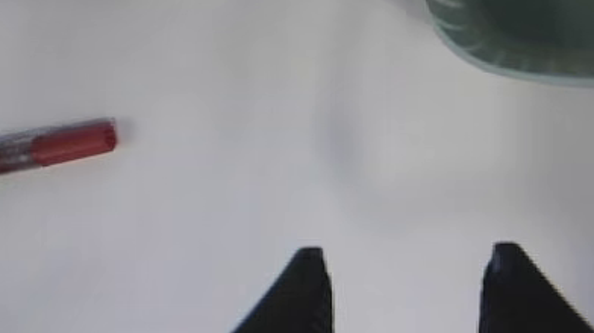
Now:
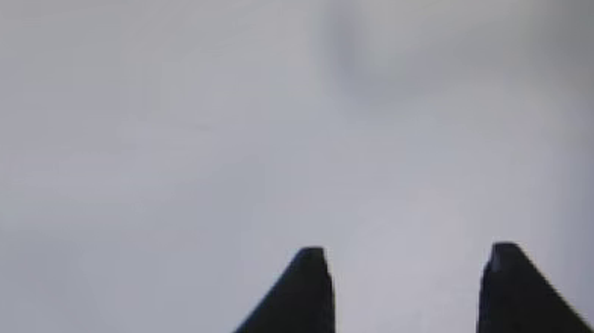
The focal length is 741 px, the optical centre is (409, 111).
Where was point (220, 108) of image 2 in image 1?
[200, 297]
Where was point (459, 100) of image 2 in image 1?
[428, 259]
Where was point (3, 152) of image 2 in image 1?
out of view
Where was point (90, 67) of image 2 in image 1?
[74, 274]
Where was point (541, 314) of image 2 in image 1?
on the gripper
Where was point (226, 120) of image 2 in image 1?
[207, 308]
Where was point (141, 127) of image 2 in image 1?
[126, 327]
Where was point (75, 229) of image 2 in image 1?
out of view
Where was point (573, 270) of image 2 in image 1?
out of view
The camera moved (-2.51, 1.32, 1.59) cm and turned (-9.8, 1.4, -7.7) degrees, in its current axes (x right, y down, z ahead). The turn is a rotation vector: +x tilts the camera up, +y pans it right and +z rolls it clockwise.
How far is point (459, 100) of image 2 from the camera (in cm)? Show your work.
In image 1: (428, 259)
Lens distortion: small
With the camera's turn undone = (428, 259) rotated by (9.8, -1.4, 7.7) degrees = (399, 131)
Parallax in x = 399 - 459 = -60 px
Pixels from centre = 399 - 409 = -10 px
Depth = (focal length * move right - pixels from centre * move ahead) / parallax = (741 * (-2.51) - (-10) * 1.59) / (-60) = (-1859.91 - (-15.9)) / (-60) = -1844.01 / (-60) = 30.7 cm
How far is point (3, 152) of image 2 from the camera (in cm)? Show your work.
In image 1: out of view, so can't triangulate
Depth ~ 32.7 cm
